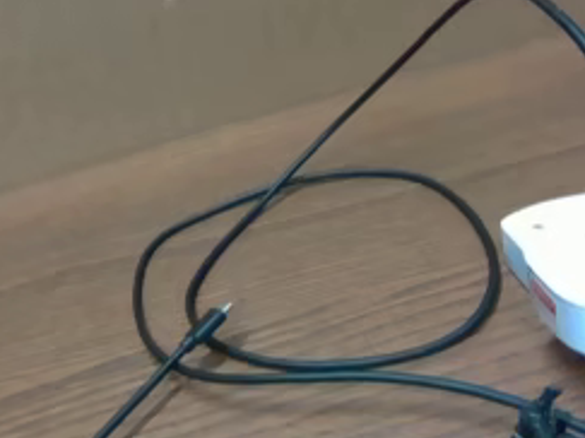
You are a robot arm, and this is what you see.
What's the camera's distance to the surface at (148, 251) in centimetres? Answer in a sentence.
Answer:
Its depth is about 48.7 cm.
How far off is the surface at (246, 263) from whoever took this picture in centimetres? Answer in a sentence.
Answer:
Its depth is about 46.0 cm.
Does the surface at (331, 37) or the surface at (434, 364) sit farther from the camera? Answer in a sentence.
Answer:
The surface at (331, 37) is farther.
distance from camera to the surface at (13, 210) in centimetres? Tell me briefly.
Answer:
Looks like 58.3 cm.
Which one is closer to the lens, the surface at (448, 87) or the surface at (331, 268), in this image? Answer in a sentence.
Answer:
The surface at (331, 268) is in front.
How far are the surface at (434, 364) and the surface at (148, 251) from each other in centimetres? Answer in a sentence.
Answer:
That's roughly 19.8 cm.
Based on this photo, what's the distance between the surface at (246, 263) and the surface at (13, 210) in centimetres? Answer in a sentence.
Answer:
That's roughly 22.7 cm.
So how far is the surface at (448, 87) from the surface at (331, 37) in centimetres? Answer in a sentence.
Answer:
The distance is about 9.5 cm.
